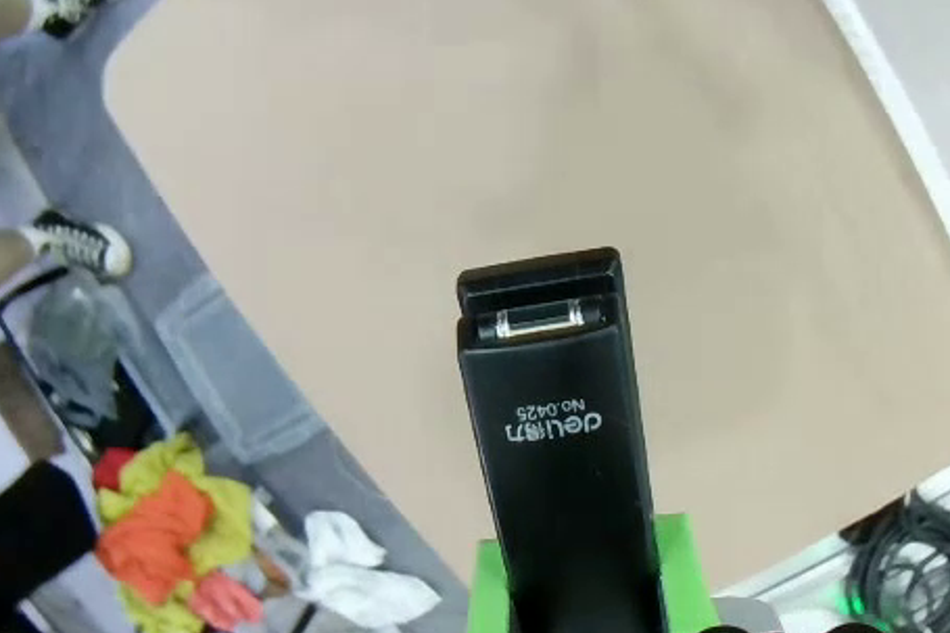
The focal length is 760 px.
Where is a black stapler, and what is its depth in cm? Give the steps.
Location: (556, 473)
Endpoints: (498, 534), (653, 513)
Apparent size = sqrt((653 - 498)**2 + (534 - 513)**2) = 156 px
True size ~ 2.8 cm
Depth = focal length * true size / apparent size = 760 * 2.8 / 156 = 13.6 cm
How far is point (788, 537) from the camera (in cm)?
53.7
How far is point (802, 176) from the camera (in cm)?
45.3
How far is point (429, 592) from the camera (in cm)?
168.4
